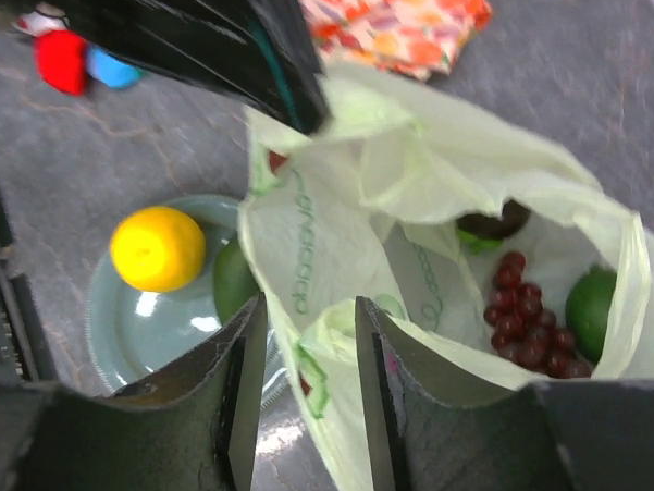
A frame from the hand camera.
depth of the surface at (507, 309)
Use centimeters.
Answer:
around 37.3 cm
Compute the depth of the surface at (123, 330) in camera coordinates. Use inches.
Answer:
around 15.9 in
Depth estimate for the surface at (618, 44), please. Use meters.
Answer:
around 0.434 m
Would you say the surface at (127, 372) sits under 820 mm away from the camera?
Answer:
yes
